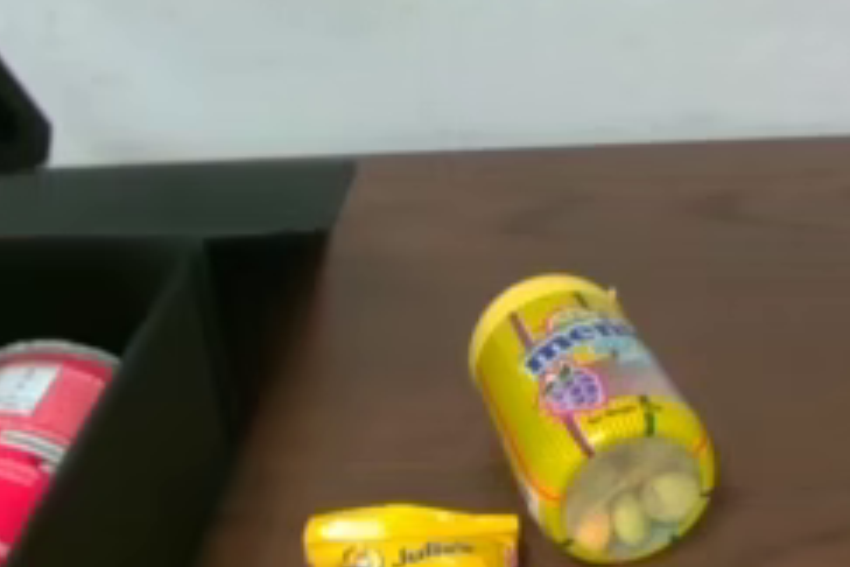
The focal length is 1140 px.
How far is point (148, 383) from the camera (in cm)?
32.1
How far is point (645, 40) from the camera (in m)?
0.585
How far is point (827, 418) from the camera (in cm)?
39.7
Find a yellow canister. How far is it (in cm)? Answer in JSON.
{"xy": [603, 432], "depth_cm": 31.2}
